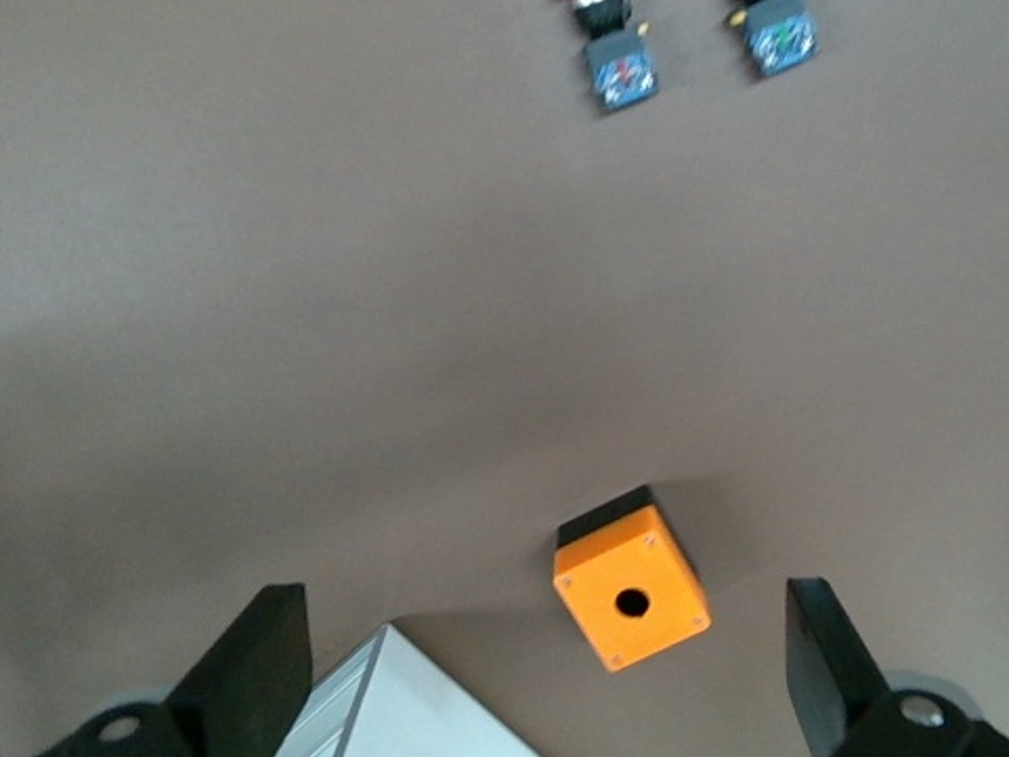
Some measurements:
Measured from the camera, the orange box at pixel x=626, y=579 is 50 cm away.
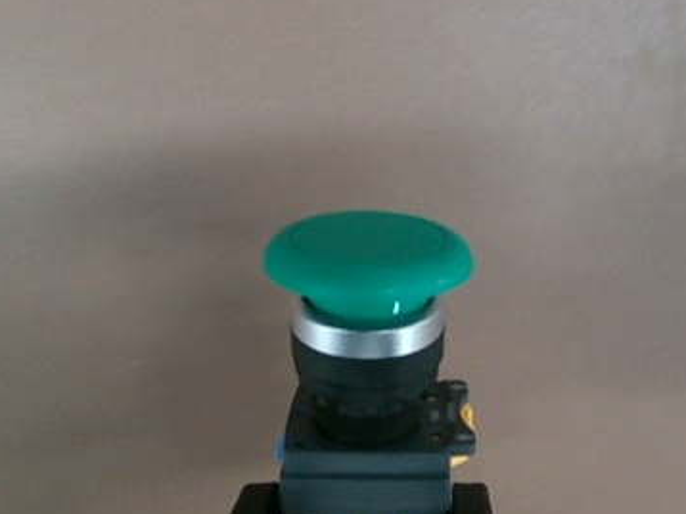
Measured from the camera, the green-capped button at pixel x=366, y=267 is 13 cm away.
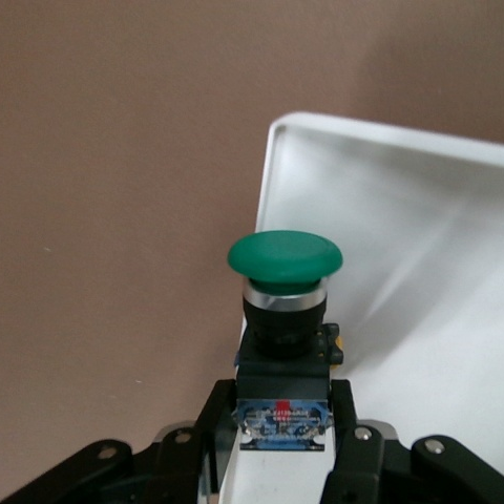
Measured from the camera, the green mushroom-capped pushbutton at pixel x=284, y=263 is 13 cm away.
